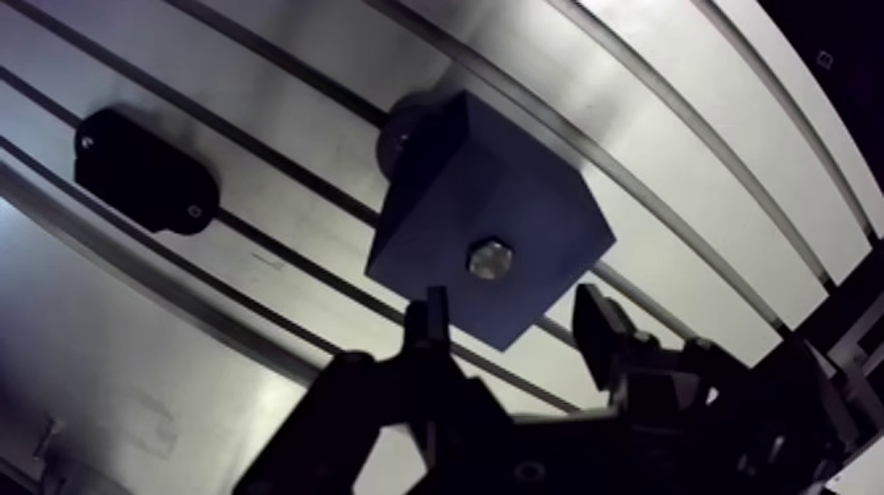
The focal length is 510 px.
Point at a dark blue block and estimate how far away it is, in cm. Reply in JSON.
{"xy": [483, 186], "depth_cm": 18.6}
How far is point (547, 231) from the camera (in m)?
0.194
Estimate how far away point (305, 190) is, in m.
0.268
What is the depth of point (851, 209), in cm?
25.3
